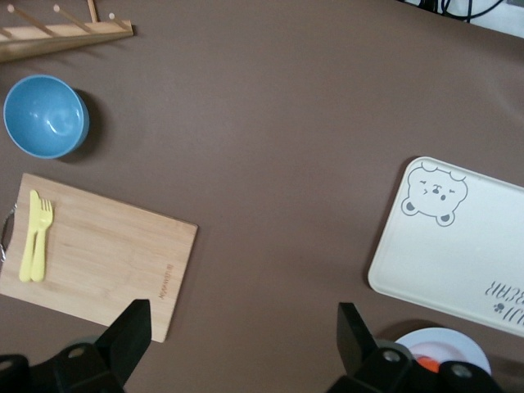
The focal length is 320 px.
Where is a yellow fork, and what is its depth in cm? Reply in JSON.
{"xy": [46, 213], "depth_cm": 57.1}
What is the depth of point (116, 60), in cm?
56.1
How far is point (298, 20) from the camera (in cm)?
55.3
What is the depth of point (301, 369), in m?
0.62
